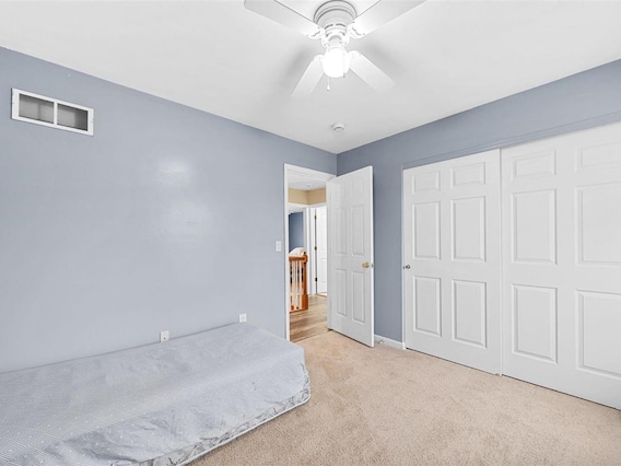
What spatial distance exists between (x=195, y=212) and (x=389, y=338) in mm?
2533

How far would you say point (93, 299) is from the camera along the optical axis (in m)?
2.12

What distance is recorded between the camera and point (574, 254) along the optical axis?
2.11m

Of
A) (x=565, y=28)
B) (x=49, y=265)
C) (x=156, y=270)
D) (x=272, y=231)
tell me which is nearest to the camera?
(x=565, y=28)

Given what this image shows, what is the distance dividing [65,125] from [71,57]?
45 cm

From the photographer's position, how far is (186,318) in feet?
8.41

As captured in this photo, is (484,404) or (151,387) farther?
(484,404)

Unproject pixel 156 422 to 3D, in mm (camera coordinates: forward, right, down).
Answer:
(1509, -803, 992)

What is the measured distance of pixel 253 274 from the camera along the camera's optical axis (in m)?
3.02

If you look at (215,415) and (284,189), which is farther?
(284,189)

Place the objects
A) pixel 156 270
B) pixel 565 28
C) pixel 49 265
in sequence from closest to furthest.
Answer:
pixel 565 28, pixel 49 265, pixel 156 270

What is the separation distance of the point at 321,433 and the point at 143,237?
1.97 metres

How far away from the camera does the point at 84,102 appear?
2115 millimetres

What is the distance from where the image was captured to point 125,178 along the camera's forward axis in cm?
228

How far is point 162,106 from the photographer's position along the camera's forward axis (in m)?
2.48

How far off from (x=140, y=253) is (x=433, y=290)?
2758 mm

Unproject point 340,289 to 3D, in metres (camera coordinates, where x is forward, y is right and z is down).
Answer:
(3.72, 0.40, 0.74)

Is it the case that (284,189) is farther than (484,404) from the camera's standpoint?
Yes

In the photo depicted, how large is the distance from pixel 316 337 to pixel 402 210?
6.18 feet

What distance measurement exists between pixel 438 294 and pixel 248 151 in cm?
248

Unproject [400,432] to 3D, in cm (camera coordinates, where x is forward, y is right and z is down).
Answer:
(178, 57, 126)

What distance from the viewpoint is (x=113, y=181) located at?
7.30 ft

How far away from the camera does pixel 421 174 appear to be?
9.92 feet
